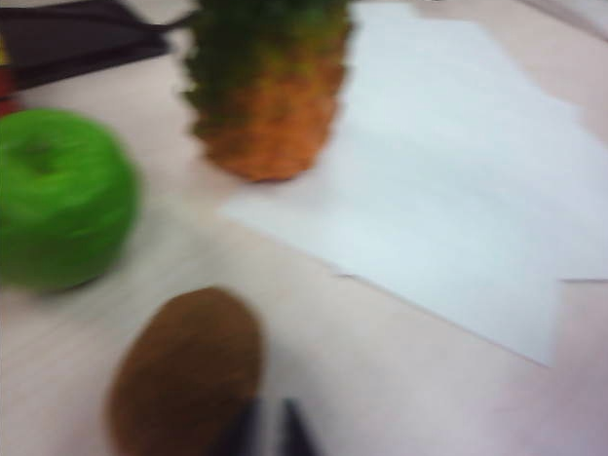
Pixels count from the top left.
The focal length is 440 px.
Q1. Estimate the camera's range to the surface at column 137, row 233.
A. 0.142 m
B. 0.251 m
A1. B. 0.251 m

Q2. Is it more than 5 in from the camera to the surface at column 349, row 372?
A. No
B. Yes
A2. B. Yes

